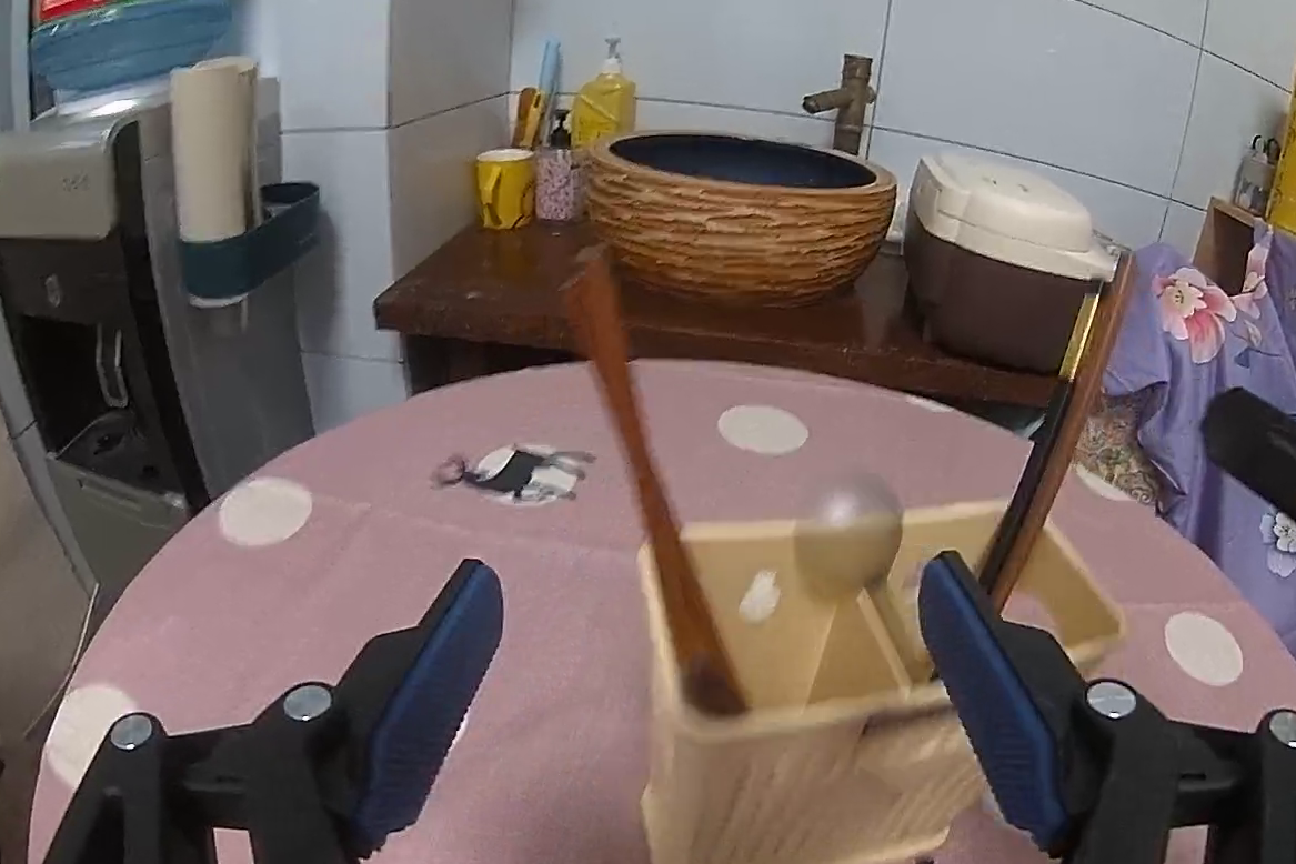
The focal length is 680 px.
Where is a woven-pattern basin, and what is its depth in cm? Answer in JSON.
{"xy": [706, 217], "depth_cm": 66.5}
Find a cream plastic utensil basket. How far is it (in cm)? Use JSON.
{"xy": [849, 767], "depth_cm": 16.5}
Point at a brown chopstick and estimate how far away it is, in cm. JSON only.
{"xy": [682, 582], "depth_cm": 18.9}
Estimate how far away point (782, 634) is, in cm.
22.4
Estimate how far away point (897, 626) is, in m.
0.230
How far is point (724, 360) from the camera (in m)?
0.691
